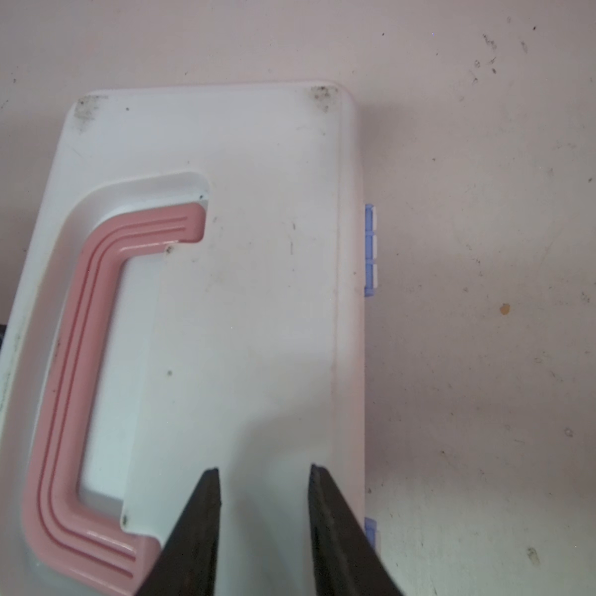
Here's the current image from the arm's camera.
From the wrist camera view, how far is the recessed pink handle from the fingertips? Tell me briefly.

Looks like 6 cm.

